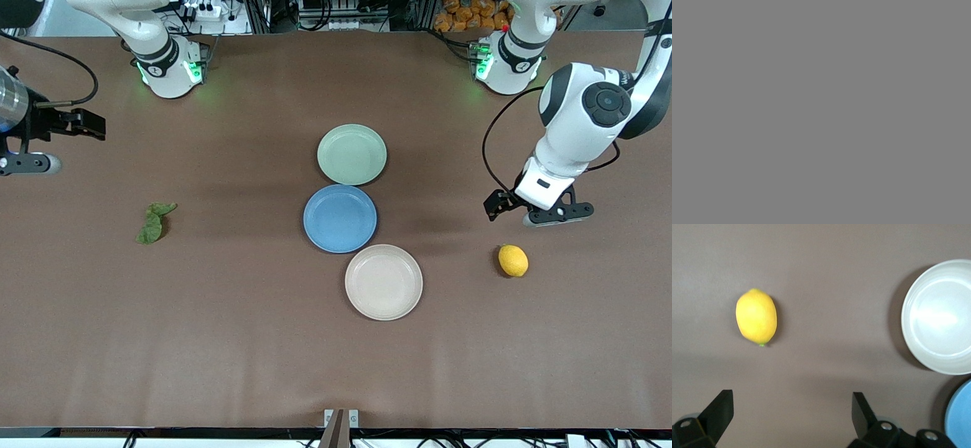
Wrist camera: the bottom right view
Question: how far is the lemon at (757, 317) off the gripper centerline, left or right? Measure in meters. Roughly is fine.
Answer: Left 0.06 meters

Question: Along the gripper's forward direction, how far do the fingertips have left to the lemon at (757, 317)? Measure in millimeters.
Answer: Approximately 140 millimeters

